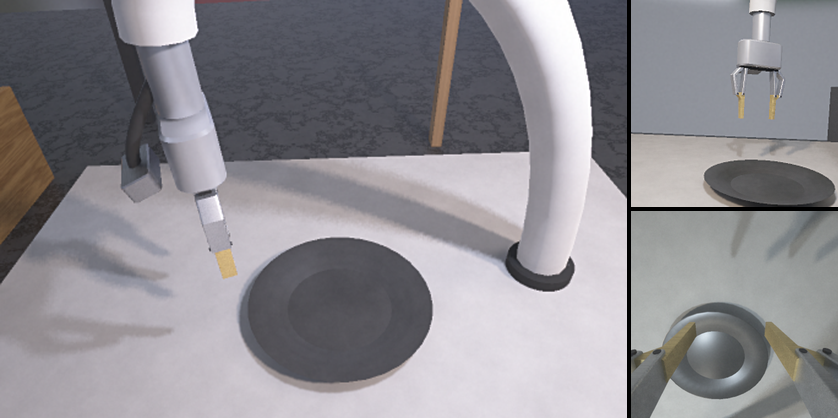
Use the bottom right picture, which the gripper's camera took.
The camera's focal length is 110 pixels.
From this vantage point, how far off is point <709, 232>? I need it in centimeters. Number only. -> 19.9
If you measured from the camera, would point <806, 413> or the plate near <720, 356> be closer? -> plate near <720, 356>
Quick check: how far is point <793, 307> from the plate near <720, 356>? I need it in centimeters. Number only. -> 20.5
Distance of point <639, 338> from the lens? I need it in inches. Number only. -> 10.5
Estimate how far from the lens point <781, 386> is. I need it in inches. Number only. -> 12.7
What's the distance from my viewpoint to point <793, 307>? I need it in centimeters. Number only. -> 24.7
